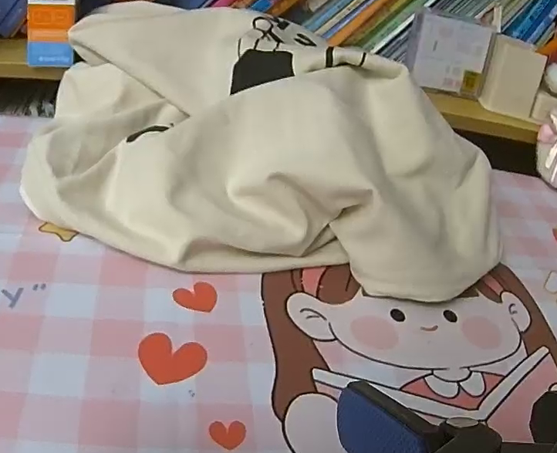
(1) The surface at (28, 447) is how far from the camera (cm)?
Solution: Around 20.8 cm.
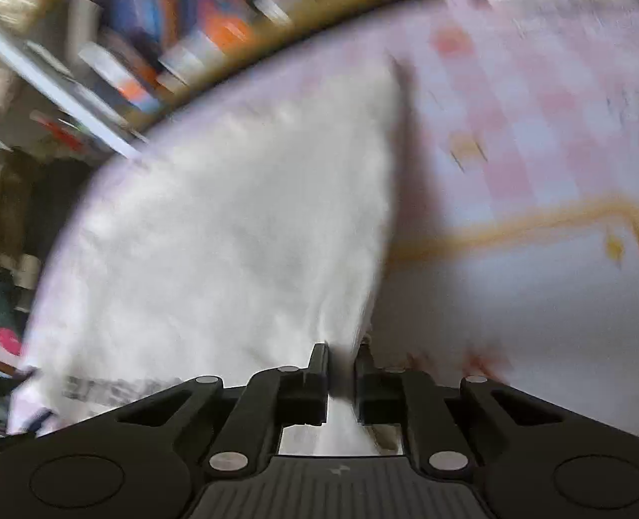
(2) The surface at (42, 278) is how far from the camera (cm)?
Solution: Around 59.0 cm.
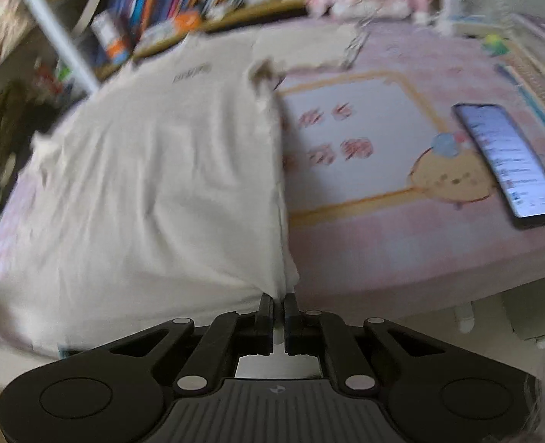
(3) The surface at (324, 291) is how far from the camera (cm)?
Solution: Around 18.9 cm.
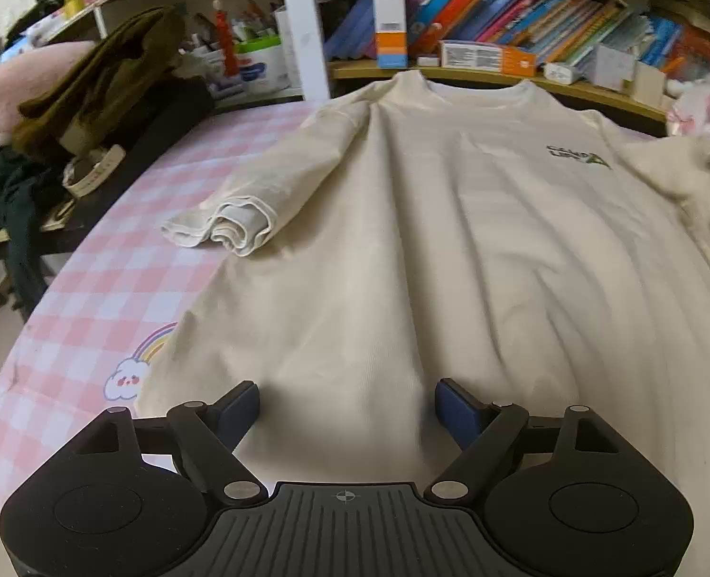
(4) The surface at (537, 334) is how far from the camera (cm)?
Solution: Around 17.0 cm.
